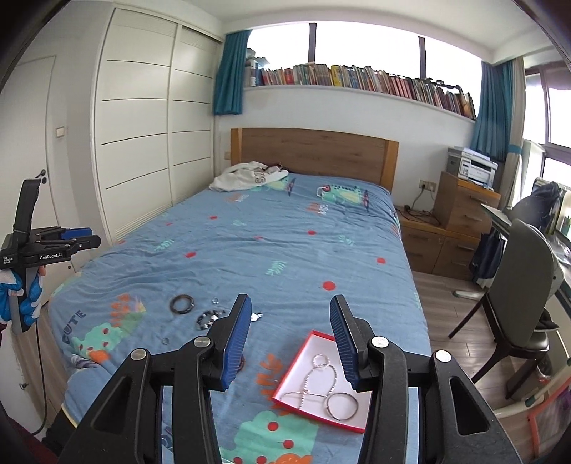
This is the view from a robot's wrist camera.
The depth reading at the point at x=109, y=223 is 109 cm.
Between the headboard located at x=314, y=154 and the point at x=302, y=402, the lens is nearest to the point at x=302, y=402.
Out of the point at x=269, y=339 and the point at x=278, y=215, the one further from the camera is the point at x=278, y=215.
